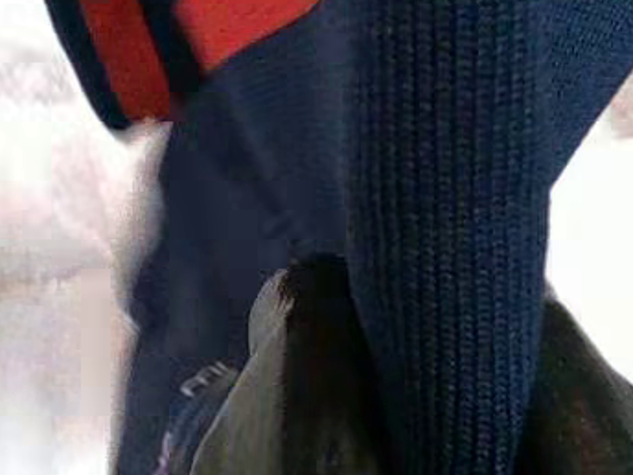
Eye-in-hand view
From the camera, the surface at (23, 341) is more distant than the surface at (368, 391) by 646 mm.
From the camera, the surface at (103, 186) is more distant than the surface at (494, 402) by 700 mm.
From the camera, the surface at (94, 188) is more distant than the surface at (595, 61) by 664 mm.
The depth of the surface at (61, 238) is 739 mm.
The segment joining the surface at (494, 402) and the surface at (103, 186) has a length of 741 mm.
